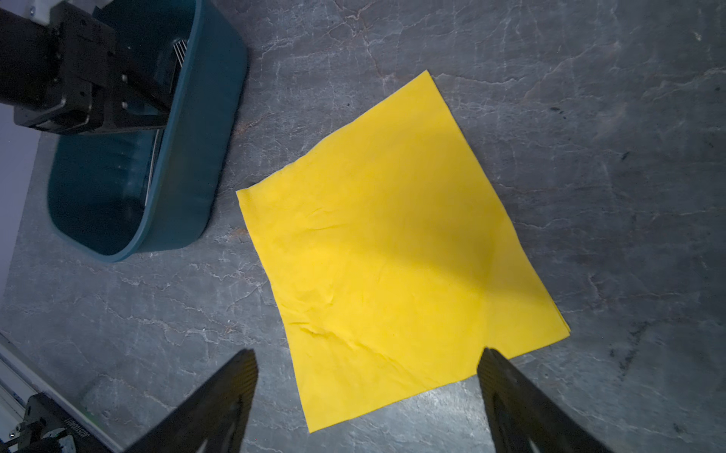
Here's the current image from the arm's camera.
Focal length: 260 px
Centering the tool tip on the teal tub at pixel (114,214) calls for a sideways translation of 28.2 cm to the left.
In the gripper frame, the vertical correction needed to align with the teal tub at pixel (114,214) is 3.9 cm down.
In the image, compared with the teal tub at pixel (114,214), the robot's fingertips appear lower.
